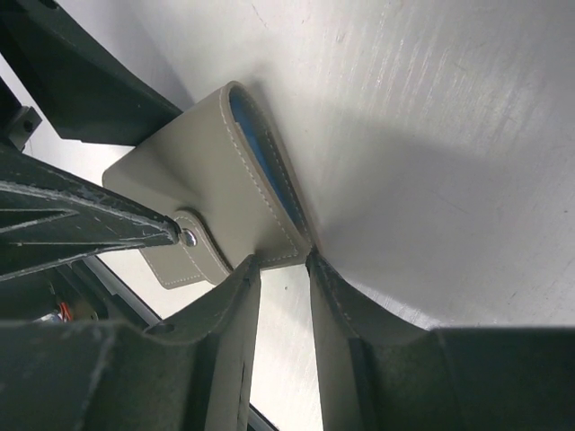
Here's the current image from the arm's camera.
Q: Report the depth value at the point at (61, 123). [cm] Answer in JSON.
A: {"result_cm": 16.7}
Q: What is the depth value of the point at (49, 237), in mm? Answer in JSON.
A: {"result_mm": 128}
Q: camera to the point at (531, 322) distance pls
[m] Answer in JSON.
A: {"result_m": 0.112}
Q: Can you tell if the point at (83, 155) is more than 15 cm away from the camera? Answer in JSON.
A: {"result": true}
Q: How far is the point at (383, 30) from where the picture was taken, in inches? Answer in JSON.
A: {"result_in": 4.4}
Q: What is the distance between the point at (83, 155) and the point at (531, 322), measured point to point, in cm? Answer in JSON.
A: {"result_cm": 27.7}
